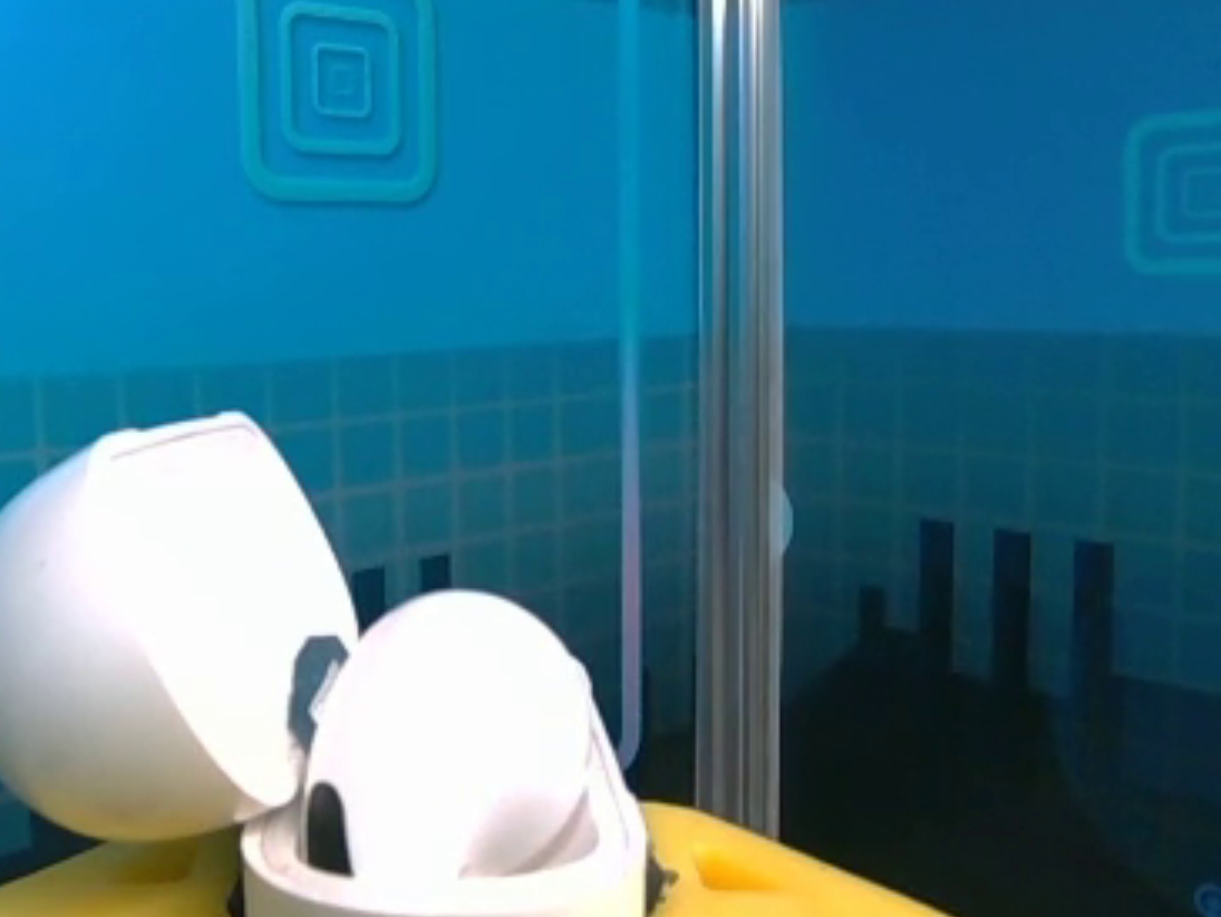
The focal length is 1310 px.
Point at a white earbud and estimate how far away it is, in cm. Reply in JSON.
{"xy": [449, 751], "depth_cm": 6.8}
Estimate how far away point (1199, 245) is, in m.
0.608
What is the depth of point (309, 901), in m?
0.060
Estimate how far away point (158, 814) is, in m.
0.063
